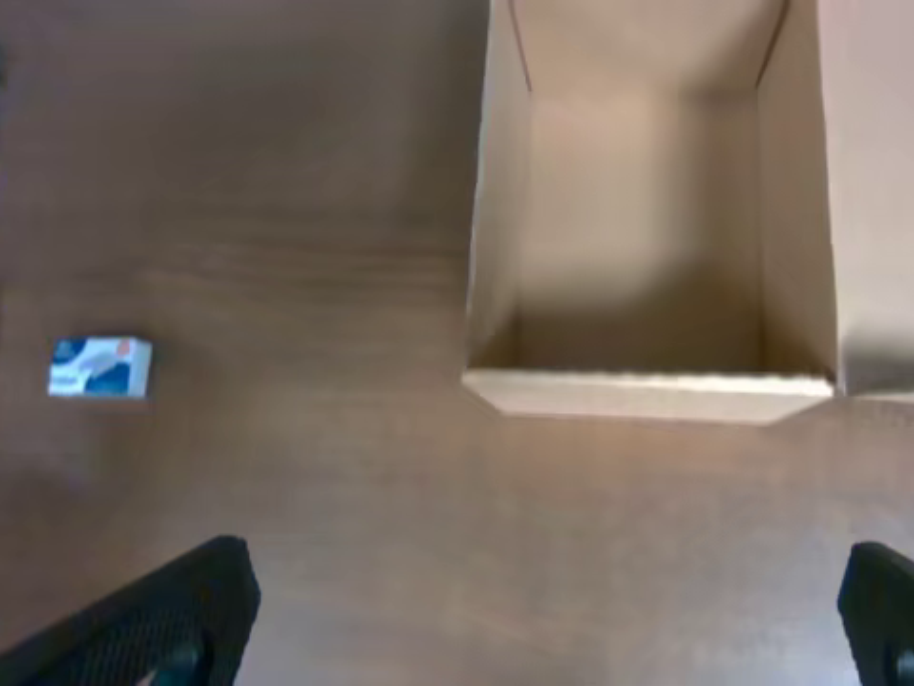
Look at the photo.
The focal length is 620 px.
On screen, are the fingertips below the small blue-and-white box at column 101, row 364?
Yes.
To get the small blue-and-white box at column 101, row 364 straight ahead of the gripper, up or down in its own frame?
Move down.
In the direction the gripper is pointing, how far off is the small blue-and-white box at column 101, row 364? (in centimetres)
Around 23.3 centimeters to go.
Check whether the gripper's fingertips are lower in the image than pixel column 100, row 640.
No.
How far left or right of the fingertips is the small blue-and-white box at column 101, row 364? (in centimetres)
About 25.3 centimeters left.
